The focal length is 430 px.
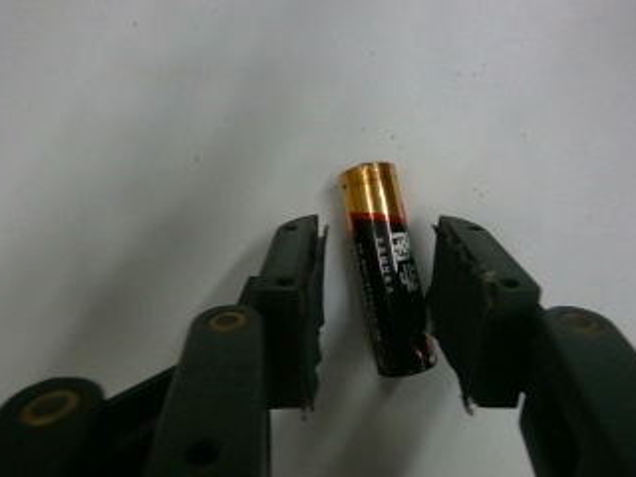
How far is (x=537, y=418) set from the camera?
0.216 ft

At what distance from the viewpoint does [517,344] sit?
7.0 centimetres

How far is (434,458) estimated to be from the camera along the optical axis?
105mm

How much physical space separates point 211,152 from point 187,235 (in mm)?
23

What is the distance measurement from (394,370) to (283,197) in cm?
5.1

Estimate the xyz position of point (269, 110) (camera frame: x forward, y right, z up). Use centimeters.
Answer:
(11.5, -1.3, 3.4)

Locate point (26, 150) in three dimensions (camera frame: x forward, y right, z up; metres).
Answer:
(0.115, -0.076, 0.023)

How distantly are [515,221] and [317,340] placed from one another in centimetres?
6.3

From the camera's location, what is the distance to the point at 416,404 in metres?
0.106

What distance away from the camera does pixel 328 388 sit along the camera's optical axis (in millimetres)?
107

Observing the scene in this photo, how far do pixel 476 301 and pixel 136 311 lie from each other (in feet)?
0.270

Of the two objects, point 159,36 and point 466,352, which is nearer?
point 466,352

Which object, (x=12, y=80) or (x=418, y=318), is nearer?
(x=418, y=318)

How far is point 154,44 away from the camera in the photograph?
4.64 inches

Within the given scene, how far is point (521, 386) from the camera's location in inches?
2.85

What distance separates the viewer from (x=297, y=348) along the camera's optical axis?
7.1 cm

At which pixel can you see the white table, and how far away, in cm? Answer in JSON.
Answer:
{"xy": [116, 120], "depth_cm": 11.6}
